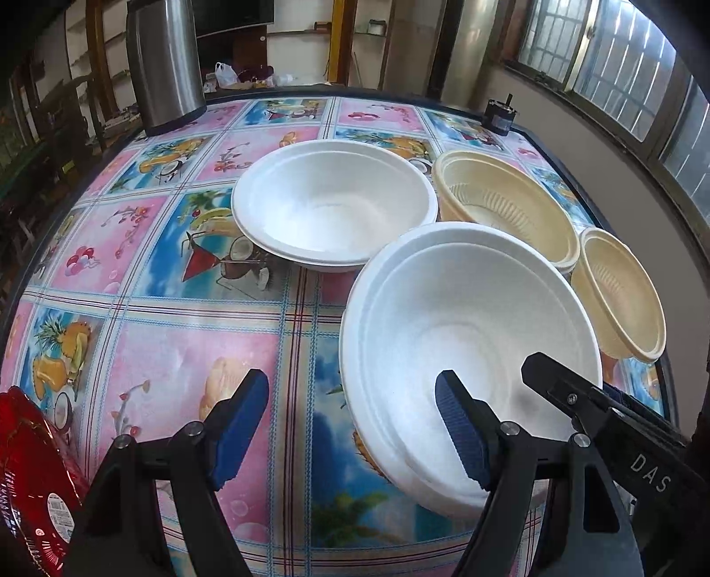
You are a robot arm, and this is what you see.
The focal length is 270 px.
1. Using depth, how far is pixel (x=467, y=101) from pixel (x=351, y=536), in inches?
They're about 85.2 in apart.
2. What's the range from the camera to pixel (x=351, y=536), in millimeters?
The camera is 102 mm from pixel (x=351, y=536).
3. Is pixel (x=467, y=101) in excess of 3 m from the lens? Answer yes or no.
no
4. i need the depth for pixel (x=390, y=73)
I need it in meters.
Its depth is about 1.497 m.
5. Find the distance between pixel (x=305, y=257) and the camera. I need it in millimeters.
Estimated at 129 mm.
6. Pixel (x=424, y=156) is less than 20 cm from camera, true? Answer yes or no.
no
